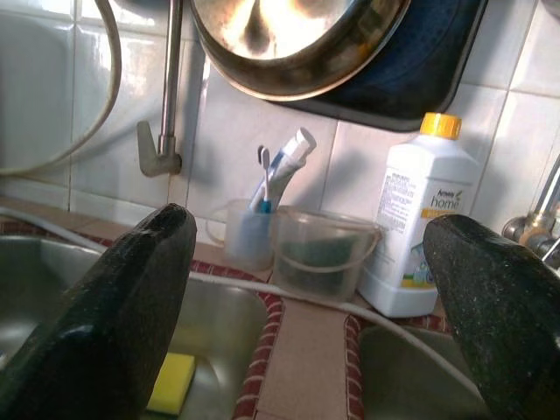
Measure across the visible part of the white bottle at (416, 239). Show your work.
True size: about 22.7 cm
Opposite edges: (399, 317), (444, 115)
Size in pixels = sqrt((444 - 399)^2 + (317 - 115)^2) = 207 px
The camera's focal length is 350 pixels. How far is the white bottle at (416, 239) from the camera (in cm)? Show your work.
Depth = focal length * true size / size in pixels = 350 * 22.7 / 207 = 38.4 cm
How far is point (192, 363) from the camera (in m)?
0.452
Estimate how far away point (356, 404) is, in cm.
26.3
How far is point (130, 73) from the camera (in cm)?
49.0
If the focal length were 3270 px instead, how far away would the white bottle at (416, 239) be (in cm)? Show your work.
Depth = focal length * true size / size in pixels = 3270 * 22.7 / 207 = 358.6 cm
